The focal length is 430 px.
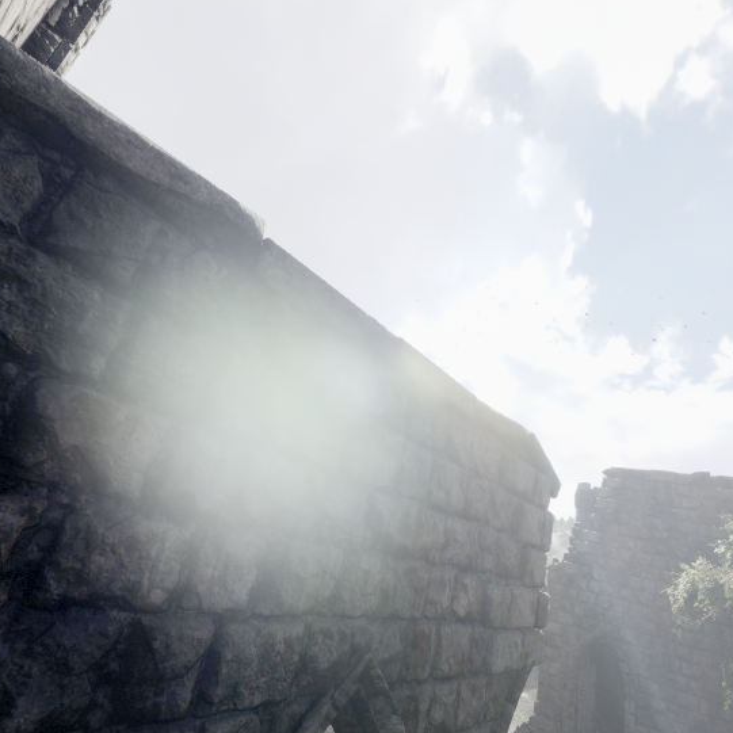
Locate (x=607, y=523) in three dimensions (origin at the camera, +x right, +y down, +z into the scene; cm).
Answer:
(890, 579, 1535)

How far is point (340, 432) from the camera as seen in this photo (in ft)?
9.10

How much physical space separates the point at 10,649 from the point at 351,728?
7.13 feet

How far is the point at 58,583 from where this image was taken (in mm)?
1679

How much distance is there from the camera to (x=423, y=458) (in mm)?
3396

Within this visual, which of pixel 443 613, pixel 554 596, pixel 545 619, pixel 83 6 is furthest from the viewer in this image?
pixel 554 596

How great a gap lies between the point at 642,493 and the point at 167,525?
17520mm

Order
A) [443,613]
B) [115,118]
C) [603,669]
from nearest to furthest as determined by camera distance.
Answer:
[115,118] < [443,613] < [603,669]

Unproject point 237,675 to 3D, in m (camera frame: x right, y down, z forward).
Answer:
(-0.63, 1.53, 2.15)

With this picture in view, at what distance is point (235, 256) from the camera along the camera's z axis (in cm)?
232

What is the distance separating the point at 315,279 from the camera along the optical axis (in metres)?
2.66

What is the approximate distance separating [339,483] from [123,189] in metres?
1.91

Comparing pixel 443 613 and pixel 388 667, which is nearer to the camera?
pixel 388 667

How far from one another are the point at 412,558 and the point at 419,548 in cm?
11

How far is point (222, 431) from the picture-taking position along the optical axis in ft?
7.21

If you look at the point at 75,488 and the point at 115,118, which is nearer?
the point at 75,488

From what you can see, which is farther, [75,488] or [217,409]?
[217,409]

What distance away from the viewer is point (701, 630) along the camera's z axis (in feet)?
41.6

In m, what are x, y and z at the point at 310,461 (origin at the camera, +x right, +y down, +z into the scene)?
(-0.32, 0.56, 2.58)

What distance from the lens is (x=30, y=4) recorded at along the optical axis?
6.60 ft

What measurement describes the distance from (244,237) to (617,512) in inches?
685

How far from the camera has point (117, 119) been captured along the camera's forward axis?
1.93 metres

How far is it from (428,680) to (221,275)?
3.26 metres
